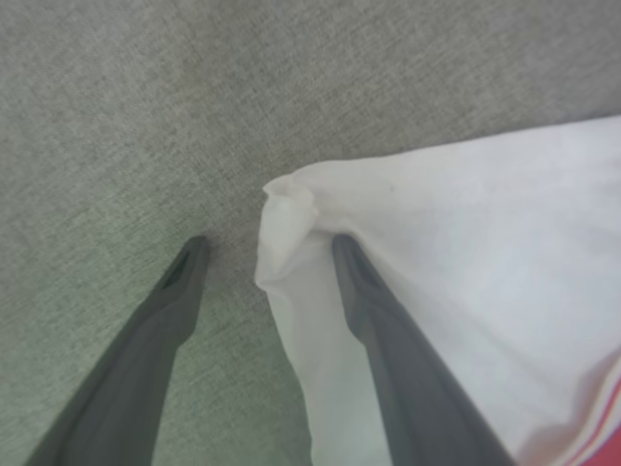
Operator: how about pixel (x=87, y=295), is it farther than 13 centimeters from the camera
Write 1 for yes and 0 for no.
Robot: 0
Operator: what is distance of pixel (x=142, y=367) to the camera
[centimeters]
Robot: 6.5 centimeters from the camera.
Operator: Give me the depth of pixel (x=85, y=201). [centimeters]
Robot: Close to 8.7 centimeters.
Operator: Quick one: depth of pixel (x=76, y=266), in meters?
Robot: Close to 0.090 meters.
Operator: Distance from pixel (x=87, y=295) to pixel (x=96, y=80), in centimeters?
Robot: ~6.4 centimeters
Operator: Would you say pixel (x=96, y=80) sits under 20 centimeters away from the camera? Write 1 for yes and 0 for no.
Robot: 1
